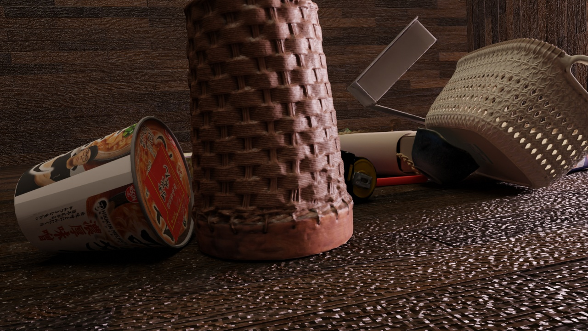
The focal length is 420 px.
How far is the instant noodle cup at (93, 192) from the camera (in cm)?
39.5
